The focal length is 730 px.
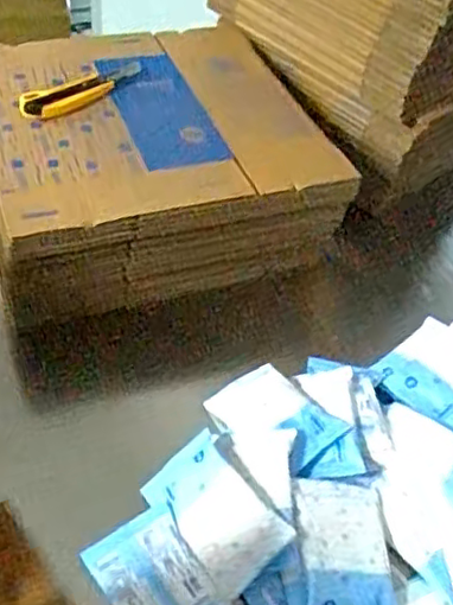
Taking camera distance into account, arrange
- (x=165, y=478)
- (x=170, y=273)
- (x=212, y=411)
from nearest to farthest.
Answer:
(x=165, y=478)
(x=212, y=411)
(x=170, y=273)

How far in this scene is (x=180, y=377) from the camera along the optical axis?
1019 millimetres

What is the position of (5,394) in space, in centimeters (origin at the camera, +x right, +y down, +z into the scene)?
(-29.7, 12.2, 96.8)

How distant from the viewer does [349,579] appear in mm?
663

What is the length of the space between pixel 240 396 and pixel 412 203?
46.6 centimetres

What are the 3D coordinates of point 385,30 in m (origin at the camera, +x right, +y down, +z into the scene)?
(0.211, -0.362, 0.956)

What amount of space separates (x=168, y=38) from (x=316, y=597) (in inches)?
30.97

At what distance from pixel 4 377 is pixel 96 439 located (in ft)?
0.546

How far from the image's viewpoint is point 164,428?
1047 mm

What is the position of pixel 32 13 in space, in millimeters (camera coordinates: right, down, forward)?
(-634, -944, 2295)

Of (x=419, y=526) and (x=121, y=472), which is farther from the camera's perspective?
(x=121, y=472)

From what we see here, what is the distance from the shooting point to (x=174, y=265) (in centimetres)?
88.9

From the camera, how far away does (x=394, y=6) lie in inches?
36.77

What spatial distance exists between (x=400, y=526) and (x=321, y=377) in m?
0.178

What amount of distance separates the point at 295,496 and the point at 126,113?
1.794 feet

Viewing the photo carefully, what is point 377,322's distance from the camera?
121.2 cm

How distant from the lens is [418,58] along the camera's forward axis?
913mm

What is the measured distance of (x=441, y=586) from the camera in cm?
68.4

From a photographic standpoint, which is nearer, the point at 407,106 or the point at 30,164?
the point at 30,164

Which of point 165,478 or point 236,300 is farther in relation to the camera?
point 236,300

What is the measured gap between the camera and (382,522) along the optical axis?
71.4 centimetres

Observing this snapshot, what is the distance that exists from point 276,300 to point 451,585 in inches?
16.38

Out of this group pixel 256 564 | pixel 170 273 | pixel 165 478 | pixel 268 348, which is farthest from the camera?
pixel 268 348
